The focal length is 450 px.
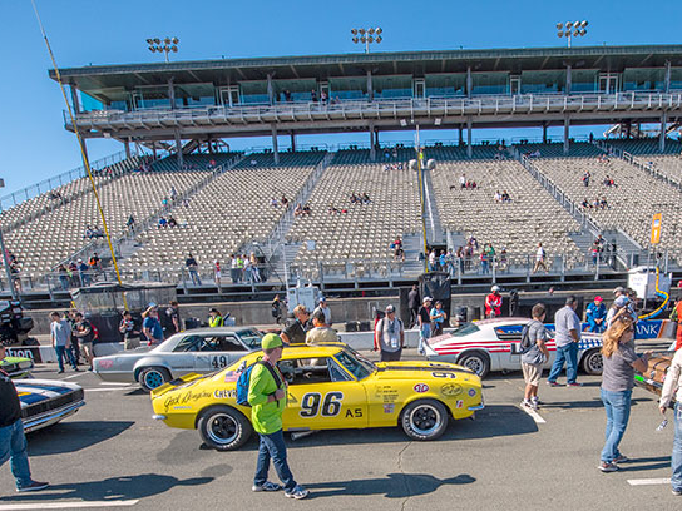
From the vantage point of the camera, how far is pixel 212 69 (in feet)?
127

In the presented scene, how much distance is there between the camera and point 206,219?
26.1 m

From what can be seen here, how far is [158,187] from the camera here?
33.8 m

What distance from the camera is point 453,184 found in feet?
94.7

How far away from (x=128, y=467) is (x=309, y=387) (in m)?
2.30

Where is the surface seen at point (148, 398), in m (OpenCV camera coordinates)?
(-3.46, 2.67, 9.06)

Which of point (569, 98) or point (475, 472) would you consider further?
point (569, 98)

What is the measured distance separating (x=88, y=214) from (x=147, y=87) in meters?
18.1

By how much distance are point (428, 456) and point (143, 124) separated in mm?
40126

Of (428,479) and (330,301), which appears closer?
(428,479)

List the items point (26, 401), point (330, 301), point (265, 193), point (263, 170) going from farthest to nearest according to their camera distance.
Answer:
point (263, 170) → point (265, 193) → point (330, 301) → point (26, 401)

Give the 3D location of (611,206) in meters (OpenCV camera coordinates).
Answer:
(14.67, -2.70, 22.19)

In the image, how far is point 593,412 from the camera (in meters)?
6.07

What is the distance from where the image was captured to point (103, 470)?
5938 millimetres

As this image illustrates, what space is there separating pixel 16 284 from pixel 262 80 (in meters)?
27.4

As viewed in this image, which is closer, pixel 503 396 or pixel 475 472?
pixel 475 472

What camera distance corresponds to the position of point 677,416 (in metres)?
3.61

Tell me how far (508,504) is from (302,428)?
279 cm

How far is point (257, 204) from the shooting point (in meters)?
27.9

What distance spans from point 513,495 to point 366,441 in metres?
2.14

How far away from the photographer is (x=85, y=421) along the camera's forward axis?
7.95 m

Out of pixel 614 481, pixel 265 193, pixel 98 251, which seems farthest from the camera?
pixel 265 193

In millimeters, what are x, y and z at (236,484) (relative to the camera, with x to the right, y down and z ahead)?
(-1081, 2482, 5123)
